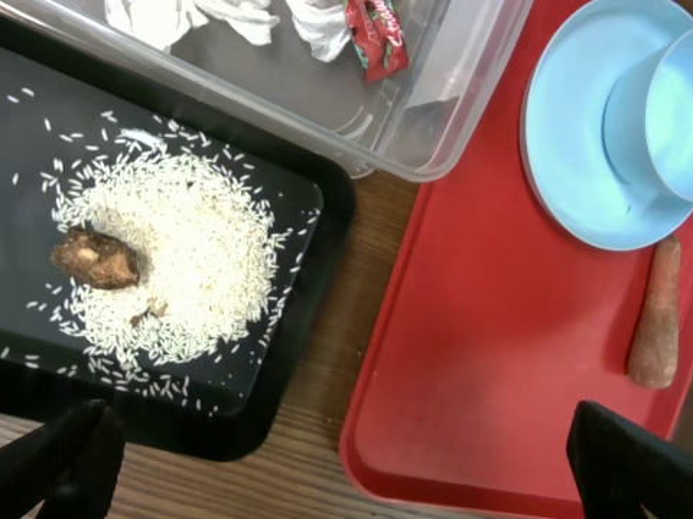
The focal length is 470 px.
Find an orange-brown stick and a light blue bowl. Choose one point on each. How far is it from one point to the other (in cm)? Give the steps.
Orange-brown stick: pixel (654, 348), depth ≈ 37.2 cm
Light blue bowl: pixel (615, 215), depth ≈ 36.8 cm
Difference across the image ≈ 11.1 cm
Depth difference = 37.2 - 36.8 = 0.4 cm
Distance = sqrt(difference across the image^2 + depth difference^2) = sqrt(11.1^2 + 0.4^2) = 11.1 cm
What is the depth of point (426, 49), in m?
0.288
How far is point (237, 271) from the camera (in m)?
0.294
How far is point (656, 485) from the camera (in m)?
0.069
